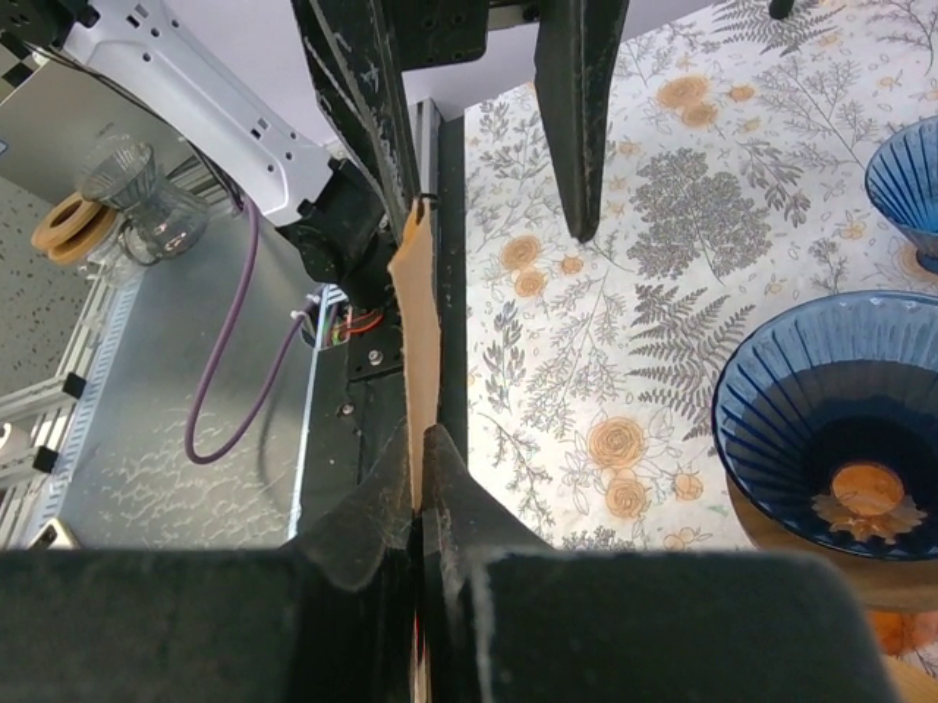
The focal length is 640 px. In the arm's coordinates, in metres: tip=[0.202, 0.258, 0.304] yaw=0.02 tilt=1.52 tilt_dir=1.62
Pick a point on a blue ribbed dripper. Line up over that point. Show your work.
Blue ribbed dripper: at (885, 425)
Spot straight below the gripper: (665, 666)
Error right in the picture ≈ 0.123 m
Error up in the picture ≈ 0.054 m
Picture right, in the arm's axes = (cos(yaw), sin(yaw)) = (cos(0.02), sin(0.02)) = (1.000, 0.020)
Picture up, in the arm's axes = (-sin(yaw), cos(yaw)) = (-0.020, 1.000)
Move = error right × picture right + error up × picture up = 0.123 × (1.000, 0.020) + 0.054 × (-0.020, 1.000) = (0.122, 0.056) m
Target = tip + move = (0.202, 0.258) + (0.122, 0.056) = (0.324, 0.314) m
Distance to move = √(0.122² + 0.056²) = 0.134 m
Lined up before moving (within 0.02 m)? 0.134 ≥ 0.02, so no
